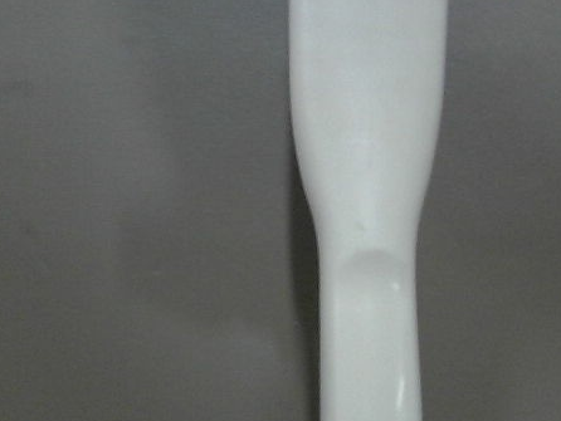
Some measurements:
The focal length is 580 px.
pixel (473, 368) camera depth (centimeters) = 22.9
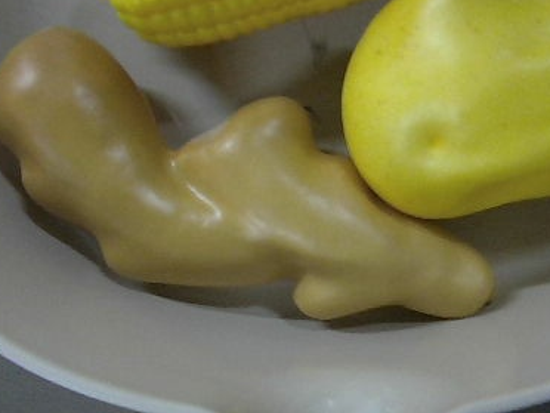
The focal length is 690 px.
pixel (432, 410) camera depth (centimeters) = 13.8
